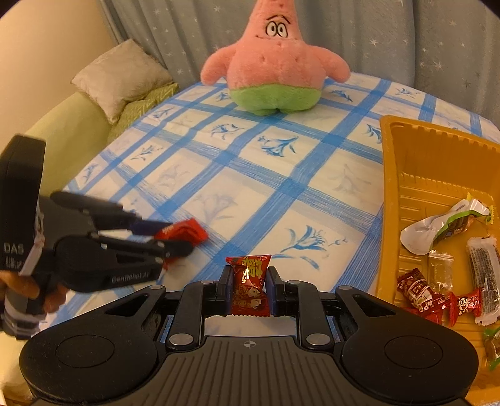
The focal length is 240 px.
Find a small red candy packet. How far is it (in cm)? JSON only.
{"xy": [249, 269], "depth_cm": 14.0}
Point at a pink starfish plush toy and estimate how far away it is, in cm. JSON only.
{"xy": [271, 71], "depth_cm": 29.4}
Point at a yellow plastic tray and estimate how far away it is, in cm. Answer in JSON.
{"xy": [433, 164], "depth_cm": 21.1}
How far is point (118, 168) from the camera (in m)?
0.408
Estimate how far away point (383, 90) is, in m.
0.396
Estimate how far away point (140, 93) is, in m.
0.978
